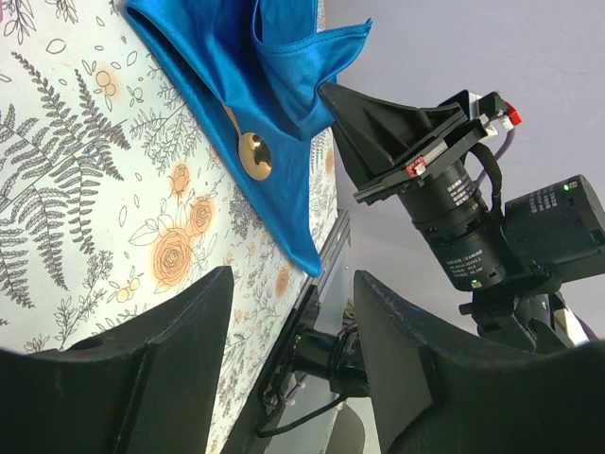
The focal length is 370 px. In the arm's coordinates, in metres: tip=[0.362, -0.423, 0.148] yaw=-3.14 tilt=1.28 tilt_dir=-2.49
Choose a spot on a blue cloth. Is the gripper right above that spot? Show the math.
Blue cloth: at (280, 59)
Where the gripper would land: (71, 243)
Error right in the image: about 0.136 m
Error up in the image: about 0.107 m
Image right, in the arm's axes = (cos(yaw), sin(yaw)) = (cos(-3.14), sin(-3.14)) = (-1.000, -0.002)
Image up, in the arm's axes = (-sin(yaw), cos(yaw)) = (0.002, -1.000)
Move = error right * image right + error up * image up = 0.136 * (-1.000, -0.002) + 0.107 * (0.002, -1.000) = (-0.136, -0.107) m
New position = tip + move = (0.362, -0.423) + (-0.136, -0.107) = (0.226, -0.530) m
Length of the move = sqrt((-0.136)^2 + (-0.107)^2) = 0.173 m
Lined up (within 0.02 m)? 0.173 >= 0.02, so no
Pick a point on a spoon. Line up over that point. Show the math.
Spoon: at (252, 148)
Where the gripper would land: (71, 243)
Error right in the image: about 0.165 m
Error up in the image: about 0.041 m
Image right, in the arm's axes = (cos(yaw), sin(yaw)) = (cos(-3.14), sin(-3.14)) = (-1.000, -0.002)
Image up, in the arm's axes = (-sin(yaw), cos(yaw)) = (0.002, -1.000)
Move = error right * image right + error up * image up = 0.165 * (-1.000, -0.002) + 0.041 * (0.002, -1.000) = (-0.165, -0.041) m
New position = tip + move = (0.362, -0.423) + (-0.165, -0.041) = (0.197, -0.464) m
Length of the move = sqrt((-0.165)^2 + (-0.041)^2) = 0.170 m
Lined up already (within 0.02 m)? 0.170 >= 0.02, so no
